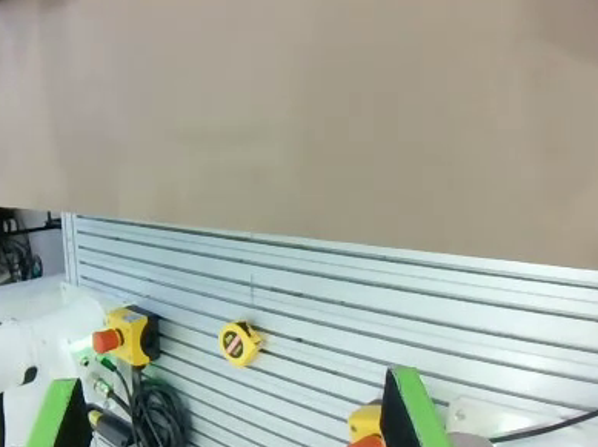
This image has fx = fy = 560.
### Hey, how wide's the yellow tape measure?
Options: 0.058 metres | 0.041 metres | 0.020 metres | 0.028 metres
0.058 metres

